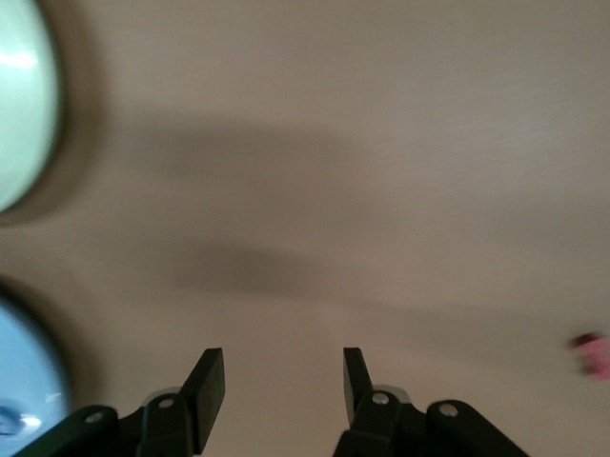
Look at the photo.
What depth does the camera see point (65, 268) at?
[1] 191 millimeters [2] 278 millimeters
2
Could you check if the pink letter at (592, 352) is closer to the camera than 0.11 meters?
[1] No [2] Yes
1
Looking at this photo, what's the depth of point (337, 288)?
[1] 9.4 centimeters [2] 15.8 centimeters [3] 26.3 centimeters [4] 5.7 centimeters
3
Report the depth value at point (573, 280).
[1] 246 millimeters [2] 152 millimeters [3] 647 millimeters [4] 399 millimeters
1
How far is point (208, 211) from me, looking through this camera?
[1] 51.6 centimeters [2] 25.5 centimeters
2
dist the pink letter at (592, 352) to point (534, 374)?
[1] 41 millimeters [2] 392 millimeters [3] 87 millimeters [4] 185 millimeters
1
